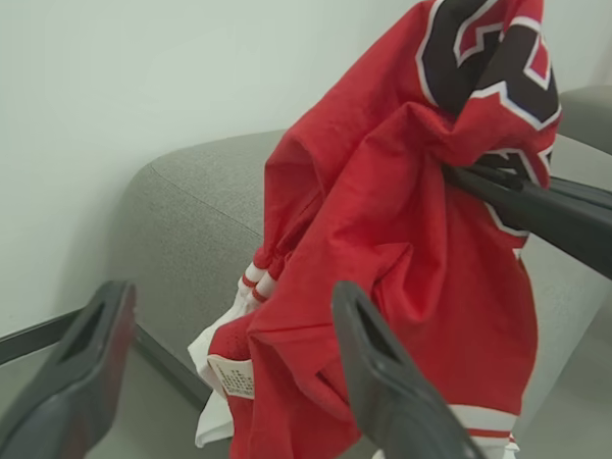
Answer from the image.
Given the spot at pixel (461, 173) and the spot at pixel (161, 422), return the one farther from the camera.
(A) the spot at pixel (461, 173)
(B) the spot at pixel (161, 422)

(B)

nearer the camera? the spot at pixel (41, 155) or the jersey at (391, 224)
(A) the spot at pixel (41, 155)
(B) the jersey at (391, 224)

(B)

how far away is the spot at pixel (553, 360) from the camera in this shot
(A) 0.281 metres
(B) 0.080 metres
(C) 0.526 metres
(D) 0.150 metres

(C)

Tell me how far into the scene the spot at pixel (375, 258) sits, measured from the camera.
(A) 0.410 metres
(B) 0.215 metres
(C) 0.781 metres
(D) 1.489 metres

(B)

